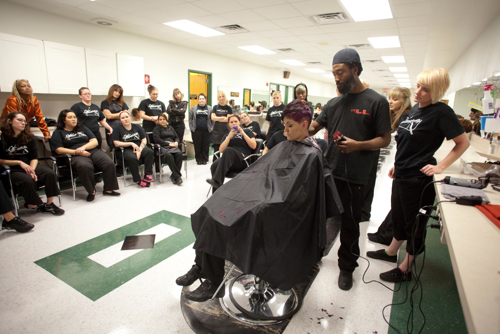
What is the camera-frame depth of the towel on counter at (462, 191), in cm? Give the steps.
Edges: (440, 191), (488, 198)
Actual size parallel to the image plane ≈ 25.3 cm
Apparent size = √((488 − 440)² + (198 − 191)²) = 49 px
Focal length ≈ 270 px
Distance = focal length × actual size ÷ apparent size = 270 × 25.3 ÷ 49 = 139.4 cm
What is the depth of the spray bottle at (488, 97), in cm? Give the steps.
Edges: (487, 84), (487, 114)
Actual size parallel to the image plane ≈ 27.9 cm
Apparent size = 114 − 84 = 30 px
Distance = focal length × actual size ÷ apparent size = 270 × 27.9 ÷ 30 = 251.1 cm
